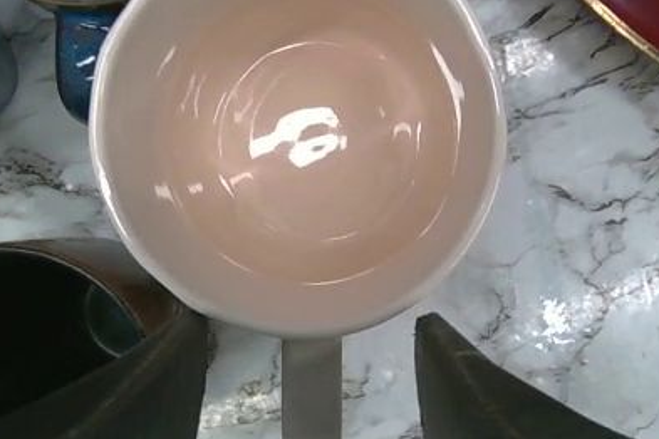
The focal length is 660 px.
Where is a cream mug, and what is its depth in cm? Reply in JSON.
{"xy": [217, 156], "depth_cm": 17.1}
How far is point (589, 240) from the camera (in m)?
0.226
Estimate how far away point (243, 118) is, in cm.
17.4
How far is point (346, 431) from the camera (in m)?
0.237
